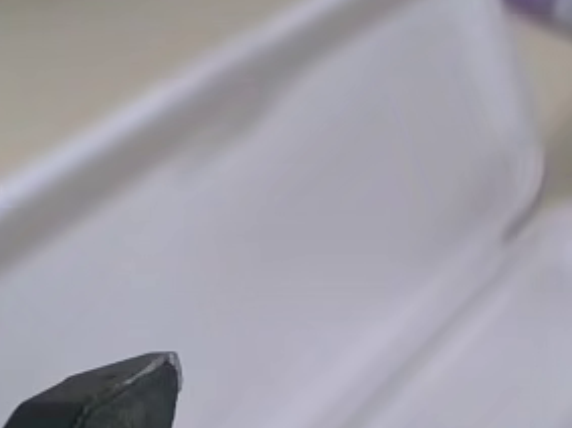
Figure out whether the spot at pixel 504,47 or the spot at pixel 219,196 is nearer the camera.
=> The nearer one is the spot at pixel 219,196.
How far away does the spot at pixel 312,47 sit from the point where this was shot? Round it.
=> About 20 centimeters.
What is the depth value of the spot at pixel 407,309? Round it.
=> Looks like 24 centimeters.
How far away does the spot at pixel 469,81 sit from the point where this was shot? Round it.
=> The spot at pixel 469,81 sits about 24 centimeters away.
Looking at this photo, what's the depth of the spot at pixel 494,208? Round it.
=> It's roughly 26 centimeters from the lens.
